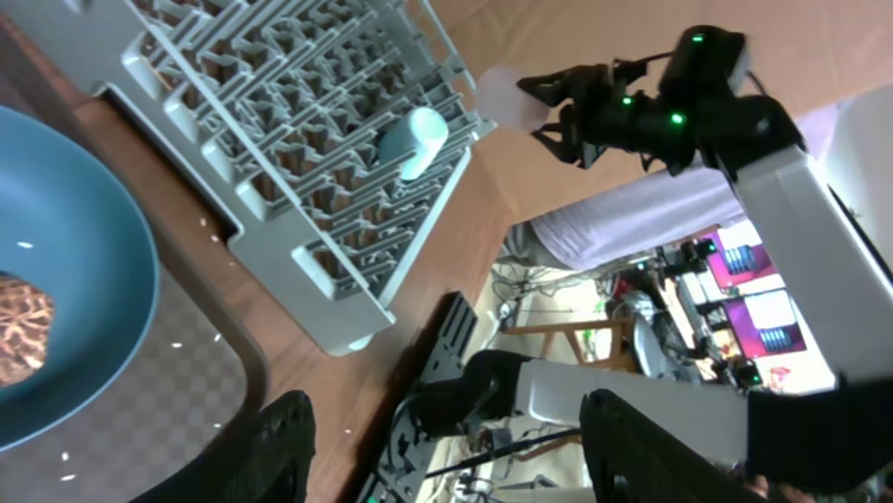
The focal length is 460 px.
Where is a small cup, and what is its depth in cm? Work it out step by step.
Pixel: (420, 133)
Endpoints: (396, 124), (431, 159)
Apparent size = √((431 - 396)² + (159 - 124)²) = 49 px
Physical size ≈ 6.3 cm
Distance = focal length × physical size / apparent size = 460 × 6.3 / 49 = 59.1 cm
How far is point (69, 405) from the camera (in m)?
0.262
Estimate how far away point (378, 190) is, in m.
0.528
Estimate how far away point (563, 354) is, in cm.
241.5
